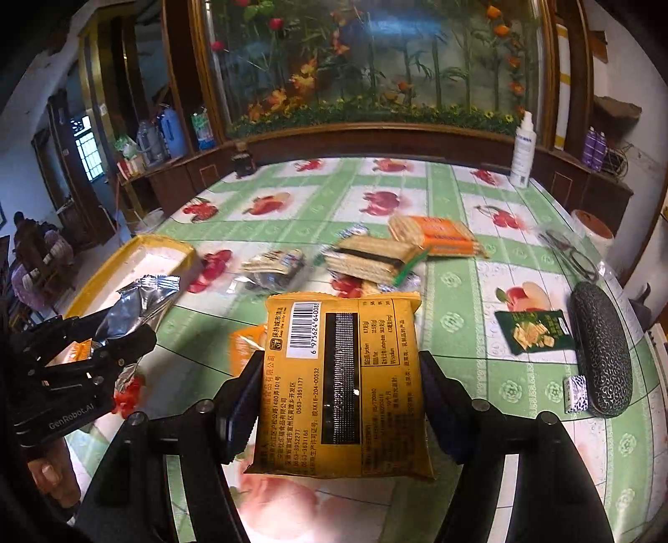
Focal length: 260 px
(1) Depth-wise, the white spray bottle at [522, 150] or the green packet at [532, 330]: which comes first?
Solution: The green packet
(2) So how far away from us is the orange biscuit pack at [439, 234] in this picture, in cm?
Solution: 27 centimeters
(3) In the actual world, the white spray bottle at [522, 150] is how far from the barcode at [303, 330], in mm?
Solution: 552 millimeters
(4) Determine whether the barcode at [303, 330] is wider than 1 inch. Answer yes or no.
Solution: No
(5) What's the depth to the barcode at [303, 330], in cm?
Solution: 11 centimeters
